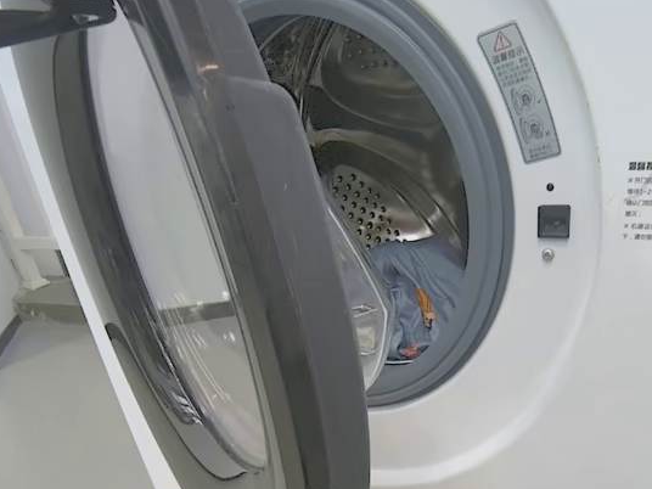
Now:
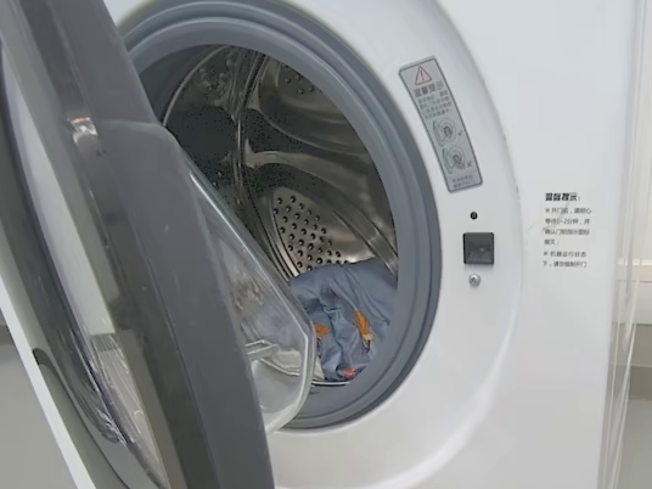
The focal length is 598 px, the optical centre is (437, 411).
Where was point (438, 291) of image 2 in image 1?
[509, 266]
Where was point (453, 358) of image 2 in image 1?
[522, 335]
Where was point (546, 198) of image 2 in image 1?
[630, 168]
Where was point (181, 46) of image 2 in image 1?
[256, 17]
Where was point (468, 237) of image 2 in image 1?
[543, 210]
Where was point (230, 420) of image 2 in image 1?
[323, 388]
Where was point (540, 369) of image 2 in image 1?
[615, 347]
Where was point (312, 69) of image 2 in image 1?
[387, 38]
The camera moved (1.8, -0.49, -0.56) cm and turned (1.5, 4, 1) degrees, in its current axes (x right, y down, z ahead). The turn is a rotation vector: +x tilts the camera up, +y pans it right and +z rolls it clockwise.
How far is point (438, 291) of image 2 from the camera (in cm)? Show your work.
In image 1: (509, 266)
Lens distortion: small
With the camera's turn undone = (509, 266) rotated by (-1.5, -4, -1) degrees = (464, 282)
Shift in x = 464 - 438 = 26 px
Pixels from centre = 464 - 437 = 27 px
Depth = (focal length · move right - pixels from centre · move ahead) / shift = (598 · 1.8 - 27 · (-0.56)) / 26 = (1076.4 - (-15.12)) / 26 = 1091.52 / 26 = 42.0 cm
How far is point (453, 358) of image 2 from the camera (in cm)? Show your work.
In image 1: (522, 335)
Lens distortion: small
With the camera's turn undone = (522, 335) rotated by (-1.5, -4, -1) degrees = (478, 350)
Shift in x = 478 - 453 = 25 px
Pixels from centre = 478 - 437 = 41 px
Depth = (focal length · move right - pixels from centre · move ahead) / shift = (598 · 1.8 - 41 · (-0.56)) / 25 = (1076.4 - (-22.96)) / 25 = 1099.36 / 25 = 44.0 cm
